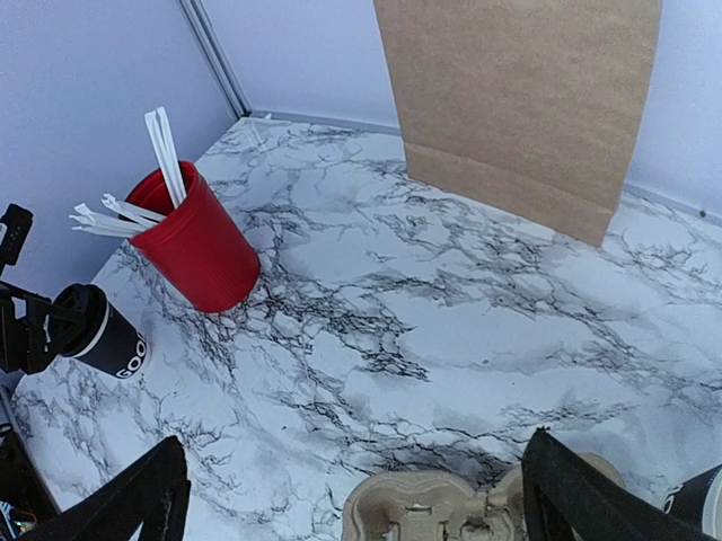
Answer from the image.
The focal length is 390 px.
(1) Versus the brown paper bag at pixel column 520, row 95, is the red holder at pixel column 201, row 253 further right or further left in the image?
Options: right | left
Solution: left
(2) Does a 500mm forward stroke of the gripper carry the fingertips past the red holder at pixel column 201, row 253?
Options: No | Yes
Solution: Yes
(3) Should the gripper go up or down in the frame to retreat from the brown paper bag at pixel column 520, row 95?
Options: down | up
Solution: down
